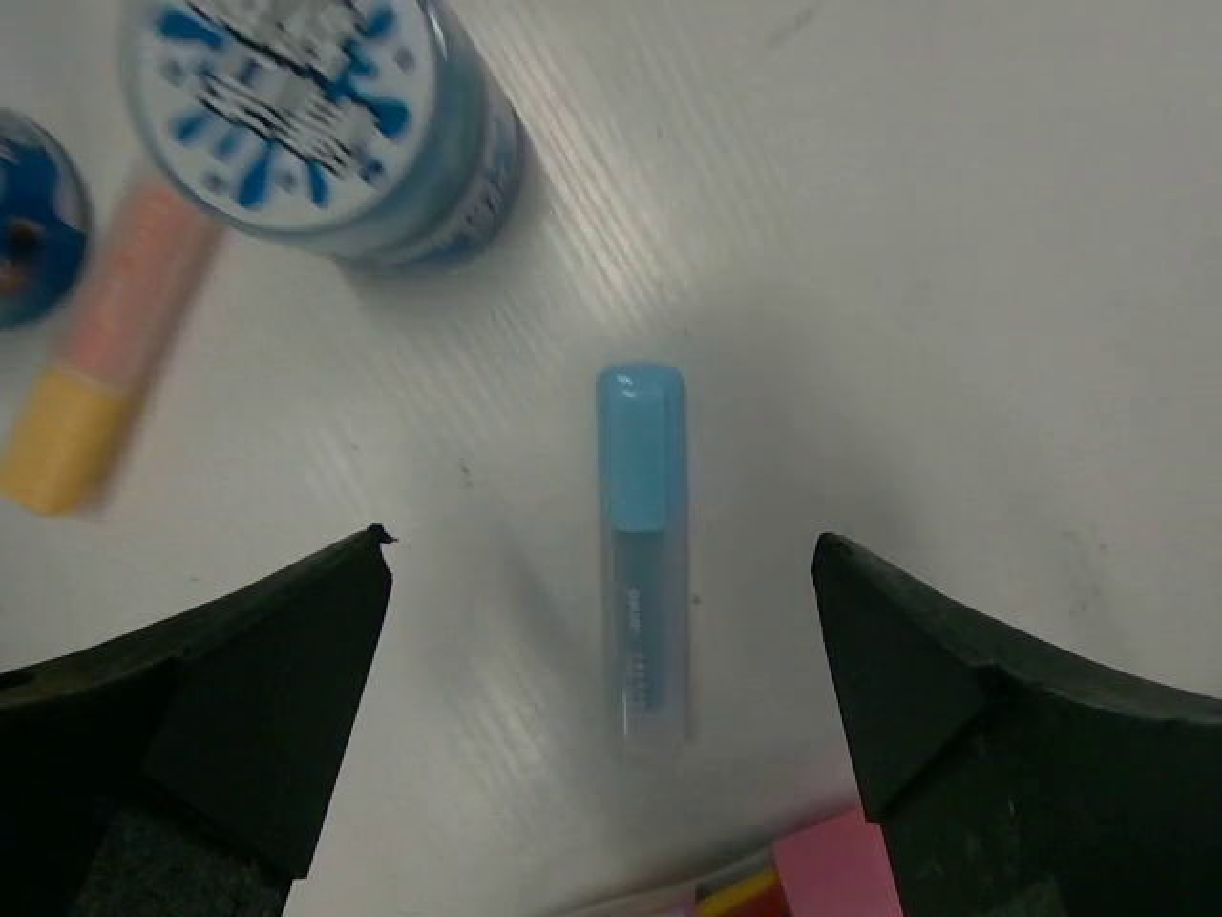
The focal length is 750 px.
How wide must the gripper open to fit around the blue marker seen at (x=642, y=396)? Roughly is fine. 0.02 meters.
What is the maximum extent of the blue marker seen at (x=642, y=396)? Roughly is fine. 0.12 meters.
